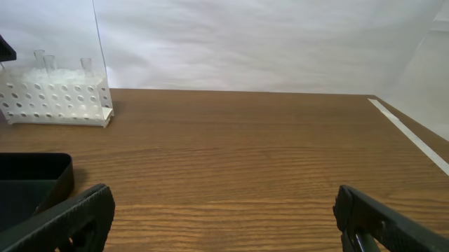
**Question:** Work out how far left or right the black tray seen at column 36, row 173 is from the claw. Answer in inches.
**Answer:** Roughly 10.4 inches left.

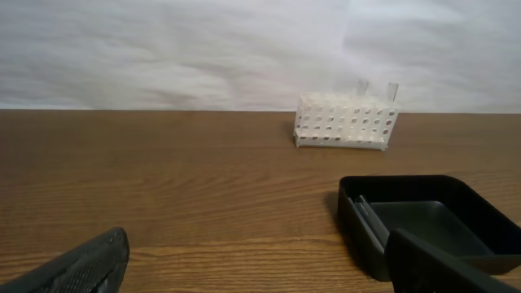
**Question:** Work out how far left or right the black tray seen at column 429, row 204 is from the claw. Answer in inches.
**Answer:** Roughly 9.7 inches right.

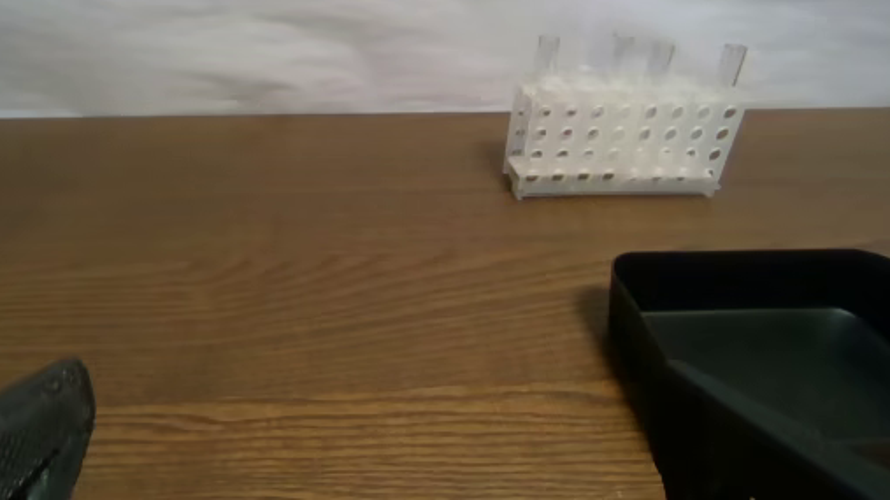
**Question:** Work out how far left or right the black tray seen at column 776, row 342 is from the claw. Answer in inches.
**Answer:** Roughly 9.6 inches right.

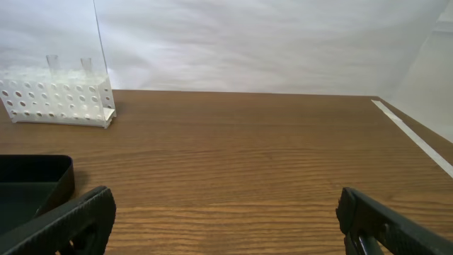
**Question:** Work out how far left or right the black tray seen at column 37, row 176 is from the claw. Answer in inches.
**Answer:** Roughly 10.5 inches left.

